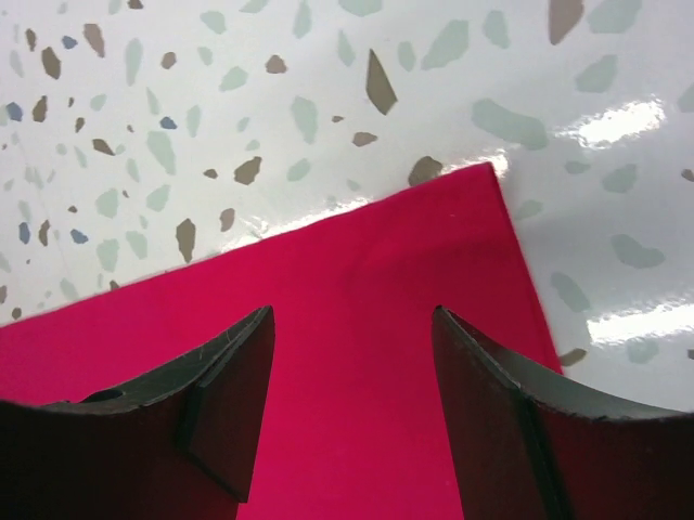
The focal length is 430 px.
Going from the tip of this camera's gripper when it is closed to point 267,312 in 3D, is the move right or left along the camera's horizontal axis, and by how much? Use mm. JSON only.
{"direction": "left", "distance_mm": 27}

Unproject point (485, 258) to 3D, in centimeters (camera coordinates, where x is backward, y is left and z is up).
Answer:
(-18.0, -5.5, 0.4)

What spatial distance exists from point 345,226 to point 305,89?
6.6 cm

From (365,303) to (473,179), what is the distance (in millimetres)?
76

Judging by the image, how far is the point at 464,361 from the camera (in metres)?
0.10

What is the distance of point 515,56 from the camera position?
161 millimetres

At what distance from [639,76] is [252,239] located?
0.18 metres

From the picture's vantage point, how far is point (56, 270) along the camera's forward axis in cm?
29.2

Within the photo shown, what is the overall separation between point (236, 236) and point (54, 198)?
14.7 centimetres

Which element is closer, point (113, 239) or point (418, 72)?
point (418, 72)

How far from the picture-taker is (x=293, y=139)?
0.20 meters

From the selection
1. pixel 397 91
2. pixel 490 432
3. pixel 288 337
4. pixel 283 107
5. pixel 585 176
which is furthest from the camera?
pixel 288 337

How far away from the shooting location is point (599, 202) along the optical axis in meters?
0.16

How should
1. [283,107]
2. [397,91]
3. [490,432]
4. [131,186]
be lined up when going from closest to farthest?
[490,432] < [397,91] < [283,107] < [131,186]

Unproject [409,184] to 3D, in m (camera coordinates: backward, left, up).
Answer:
(-0.187, -0.023, 0.036)

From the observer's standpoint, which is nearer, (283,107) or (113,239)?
(283,107)

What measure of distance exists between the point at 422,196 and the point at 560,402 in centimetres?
12.7

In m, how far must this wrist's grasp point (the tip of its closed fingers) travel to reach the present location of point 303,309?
0.08

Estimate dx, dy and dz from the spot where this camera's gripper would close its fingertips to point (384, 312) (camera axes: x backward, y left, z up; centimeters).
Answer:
(-5.4, -1.5, -0.4)

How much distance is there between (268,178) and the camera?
213 mm

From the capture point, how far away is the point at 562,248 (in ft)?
0.55

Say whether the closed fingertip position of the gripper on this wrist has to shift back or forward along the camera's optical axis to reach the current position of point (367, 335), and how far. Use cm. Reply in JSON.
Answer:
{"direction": "forward", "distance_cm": 6.0}

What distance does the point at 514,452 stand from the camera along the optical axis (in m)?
0.07

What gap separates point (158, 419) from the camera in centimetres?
6.3

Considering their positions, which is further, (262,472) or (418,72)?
(262,472)

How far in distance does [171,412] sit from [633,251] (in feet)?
0.54

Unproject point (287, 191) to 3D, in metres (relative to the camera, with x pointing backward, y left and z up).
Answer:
(-0.210, 0.033, 0.037)
